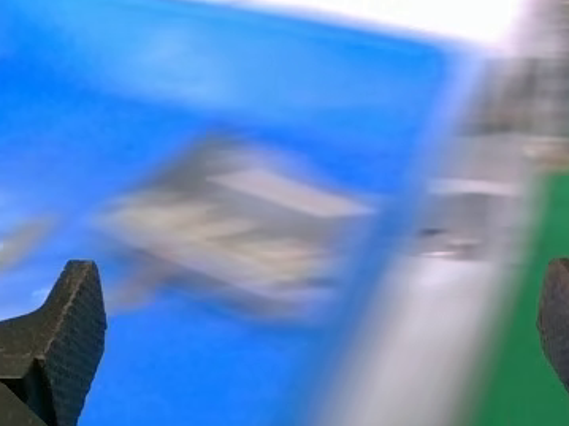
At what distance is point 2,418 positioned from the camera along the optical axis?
0.328 ft

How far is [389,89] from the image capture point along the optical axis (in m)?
0.415

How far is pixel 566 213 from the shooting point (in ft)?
2.495

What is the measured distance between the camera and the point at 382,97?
0.418 m

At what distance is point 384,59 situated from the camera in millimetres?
413

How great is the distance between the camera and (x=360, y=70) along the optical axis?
421 millimetres

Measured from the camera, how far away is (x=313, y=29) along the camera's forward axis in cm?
42.7

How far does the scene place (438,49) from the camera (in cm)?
39.9
